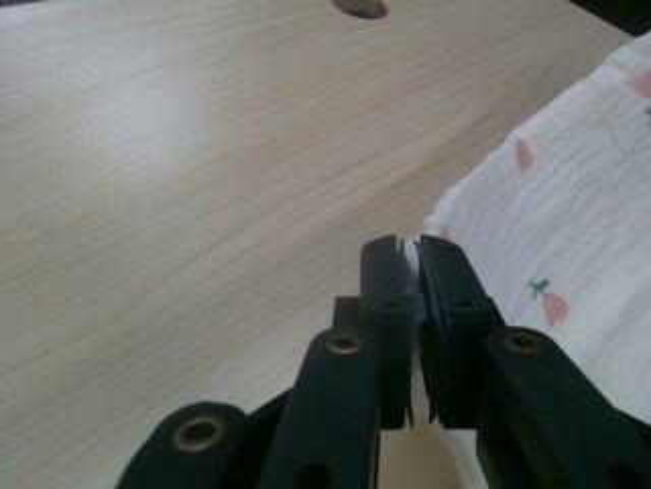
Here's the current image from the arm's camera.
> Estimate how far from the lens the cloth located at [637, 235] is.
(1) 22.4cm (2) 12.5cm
1
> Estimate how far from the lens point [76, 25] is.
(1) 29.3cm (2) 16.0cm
1
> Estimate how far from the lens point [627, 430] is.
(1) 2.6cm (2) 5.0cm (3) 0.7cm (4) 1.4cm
2
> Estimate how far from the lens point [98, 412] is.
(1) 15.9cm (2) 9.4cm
1
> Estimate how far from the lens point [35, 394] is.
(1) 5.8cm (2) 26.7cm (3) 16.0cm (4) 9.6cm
3
